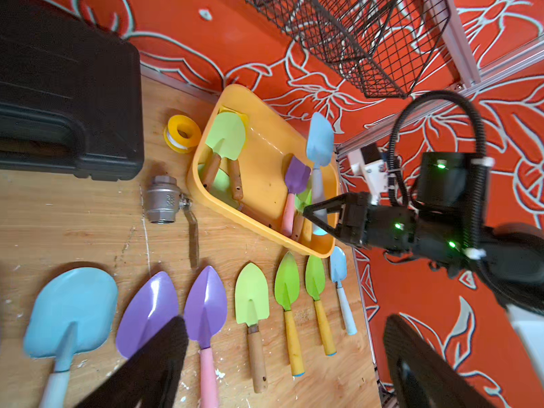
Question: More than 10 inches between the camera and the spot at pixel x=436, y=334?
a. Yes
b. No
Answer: a

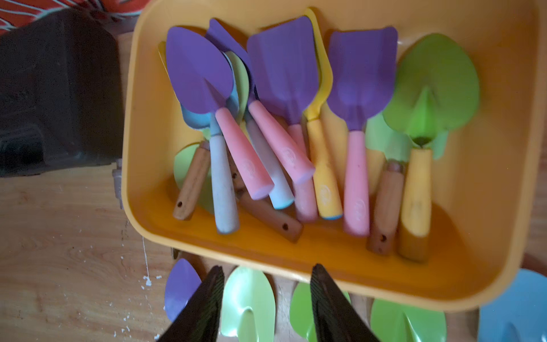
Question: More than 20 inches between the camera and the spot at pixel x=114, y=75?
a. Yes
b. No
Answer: b

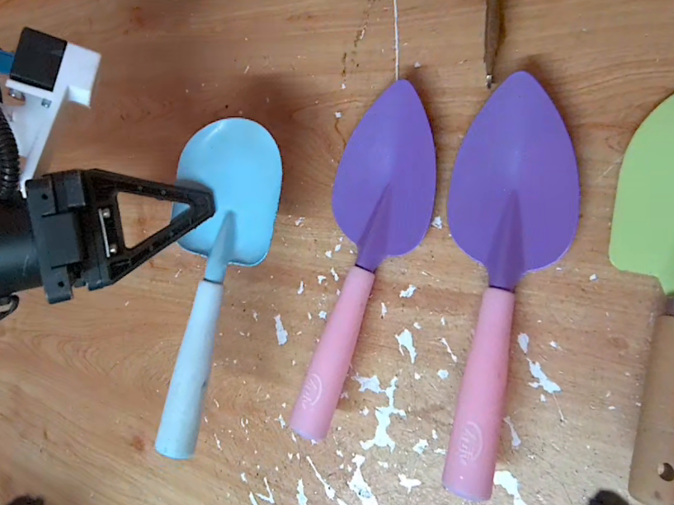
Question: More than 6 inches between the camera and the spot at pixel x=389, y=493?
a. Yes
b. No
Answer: a

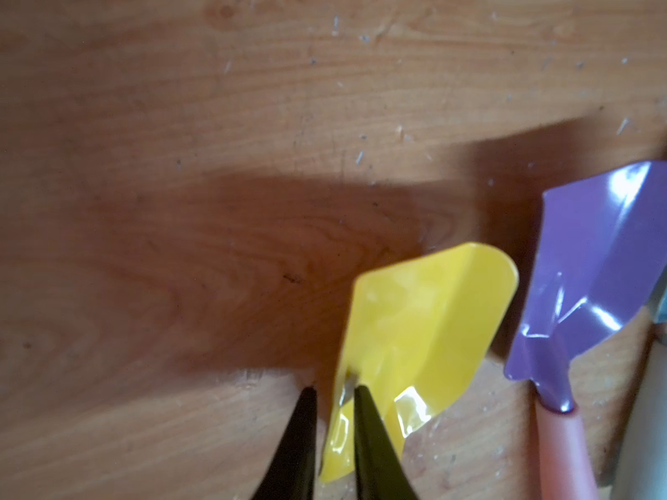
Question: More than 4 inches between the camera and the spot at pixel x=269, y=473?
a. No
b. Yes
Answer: a

